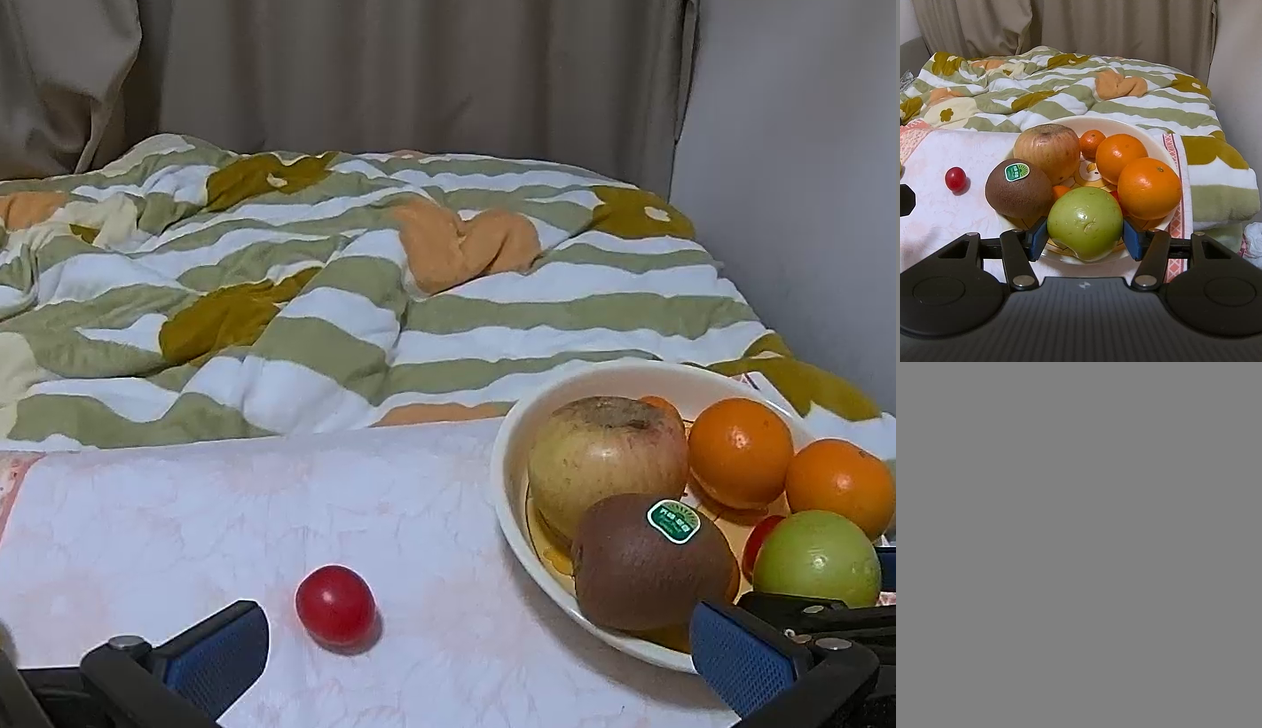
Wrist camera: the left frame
What's the camera's distance to the pale floral-cloth-covered counter at (390, 511)? Use mm. Roughly is fine. Format: JSON
Answer:
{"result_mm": 311}
Which one is less deep in the scene, the point at (282, 395) or the small red cherry tomato at (335, 607)? Format: JSON
Answer:
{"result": "small red cherry tomato at (335, 607)"}
what's the gap in depth from the point at (800, 574) to the point at (494, 531)
Use mm. Roughly is fine. Format: JSON
Answer:
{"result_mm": 95}
Please tell me the depth of the point at (327, 88) as seen from the camera. Use mm. Roughly is fine. Format: JSON
Answer:
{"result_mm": 1286}
is the point at (822, 588) closer than 100 mm to the camera
Format: JSON
Answer:
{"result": false}
How far is the point at (758, 65) from me, looking through this camera? Use mm. Roughly is fine. Format: JSON
Answer:
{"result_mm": 987}
Please verify whether the lens is less than 31 mm from the point at (825, 712). Format: JSON
Answer:
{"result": false}
